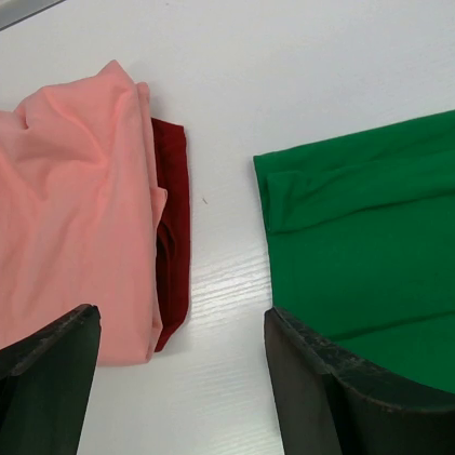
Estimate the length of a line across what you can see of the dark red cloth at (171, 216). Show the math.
Real size ~ 18.5 cm
Opposite edges: (170, 123), (173, 332)
Size in the image = sqrt((173 - 170)**2 + (332 - 123)**2) = 209 px
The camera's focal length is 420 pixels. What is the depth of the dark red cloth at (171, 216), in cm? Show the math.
Depth = focal length * real size / size in the image = 420 * 18.5 / 209 = 37.2 cm
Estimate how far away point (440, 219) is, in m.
0.330
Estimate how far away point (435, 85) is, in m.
0.337
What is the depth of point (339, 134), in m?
0.352
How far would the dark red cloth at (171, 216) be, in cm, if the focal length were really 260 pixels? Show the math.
Depth = focal length * real size / size in the image = 260 * 18.5 / 209 = 23.0 cm
